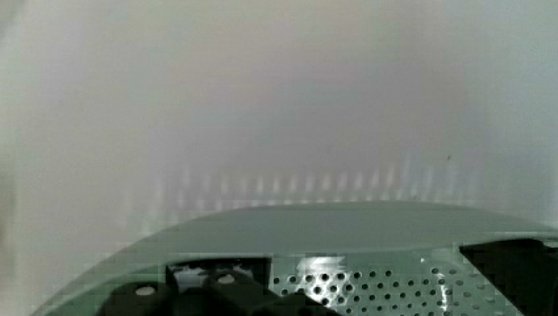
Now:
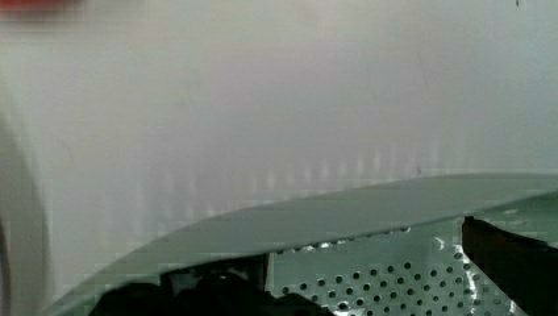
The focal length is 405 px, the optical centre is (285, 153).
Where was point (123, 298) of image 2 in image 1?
on the gripper
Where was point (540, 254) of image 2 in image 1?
on the gripper
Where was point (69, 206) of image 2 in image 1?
out of view
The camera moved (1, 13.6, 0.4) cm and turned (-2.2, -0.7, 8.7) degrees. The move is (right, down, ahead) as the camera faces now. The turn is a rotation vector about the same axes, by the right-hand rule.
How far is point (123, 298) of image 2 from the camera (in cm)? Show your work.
Same point in image 1: it moves with the camera, so can't triangulate
Depth by eye: about 9.5 cm
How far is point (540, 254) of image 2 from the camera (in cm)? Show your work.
Same point in image 1: it moves with the camera, so can't triangulate
Depth by eye: about 12.3 cm
